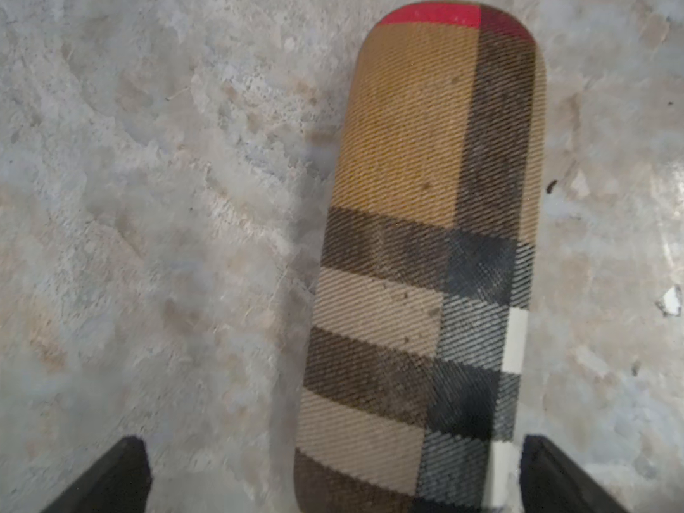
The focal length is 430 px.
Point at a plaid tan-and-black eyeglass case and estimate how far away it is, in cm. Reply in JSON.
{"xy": [422, 285], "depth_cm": 11.5}
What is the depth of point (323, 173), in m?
0.17
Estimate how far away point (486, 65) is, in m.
0.12
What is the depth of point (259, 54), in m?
0.18
